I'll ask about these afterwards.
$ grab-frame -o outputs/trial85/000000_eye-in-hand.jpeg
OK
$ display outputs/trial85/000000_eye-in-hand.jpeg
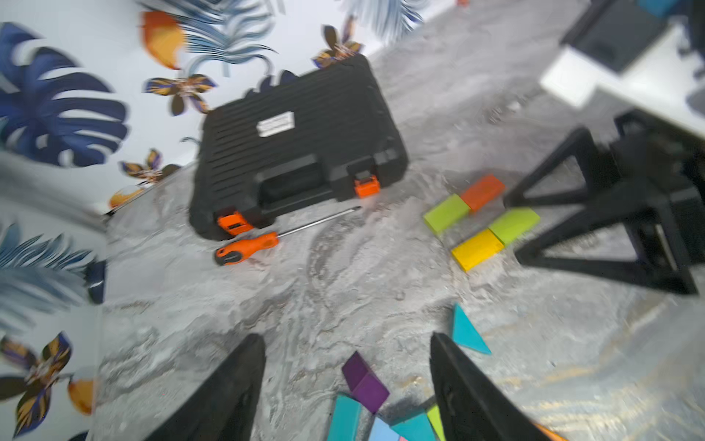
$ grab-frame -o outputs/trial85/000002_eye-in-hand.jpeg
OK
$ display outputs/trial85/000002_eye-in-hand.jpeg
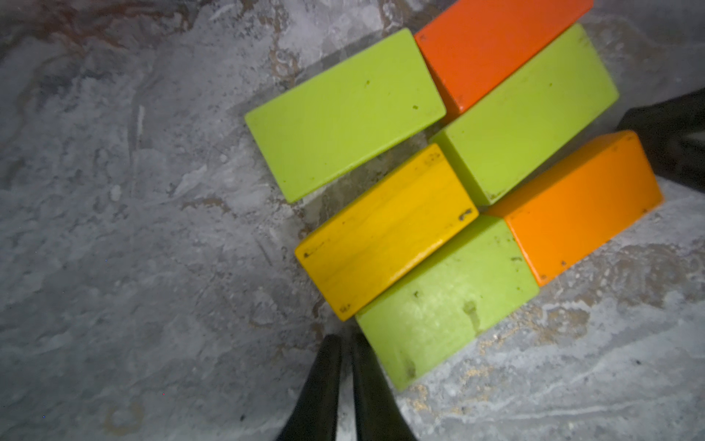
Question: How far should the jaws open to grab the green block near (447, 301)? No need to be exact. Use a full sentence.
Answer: The estimated width of the green block near (447, 301) is 30 mm.

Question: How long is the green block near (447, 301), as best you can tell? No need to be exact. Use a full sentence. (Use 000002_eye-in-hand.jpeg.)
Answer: The length of the green block near (447, 301) is about 58 mm.

